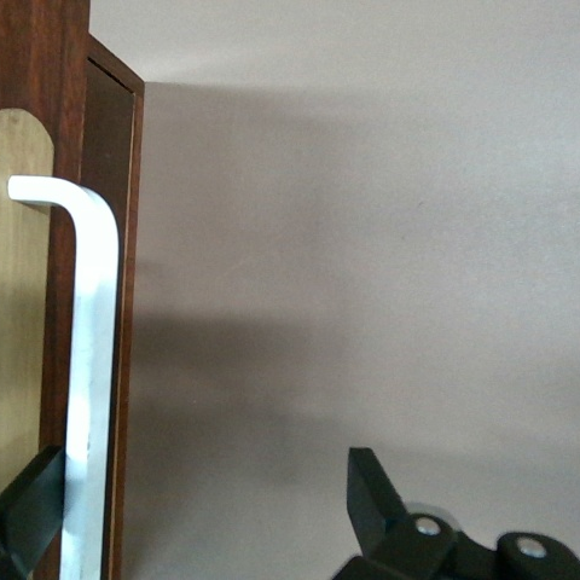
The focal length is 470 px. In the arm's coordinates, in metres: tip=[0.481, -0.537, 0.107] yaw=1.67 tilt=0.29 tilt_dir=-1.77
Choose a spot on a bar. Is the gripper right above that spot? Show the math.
Bar: pixel (91, 363)
Spot straight below the gripper: (277, 398)
Error right in the image ≈ -0.020 m
Error up in the image ≈ 0.044 m
Image right, in the arm's axes = (cos(yaw), sin(yaw)) = (cos(1.67), sin(1.67)) = (-0.099, 0.995)
Image up, in the arm's axes = (-sin(yaw), cos(yaw)) = (-0.995, -0.099)
Move = error right × image right + error up × image up = -0.020 × (-0.099, 0.995) + 0.044 × (-0.995, -0.099) = (-0.042, -0.024) m
Goal = tip + move = (0.481, -0.537) + (-0.042, -0.024) = (0.439, -0.561) m
Length of the move = √((-0.042)² + (-0.024)²) = 0.048 m
Lined up (within 0.02 m)? 0.048 ≥ 0.02, so no
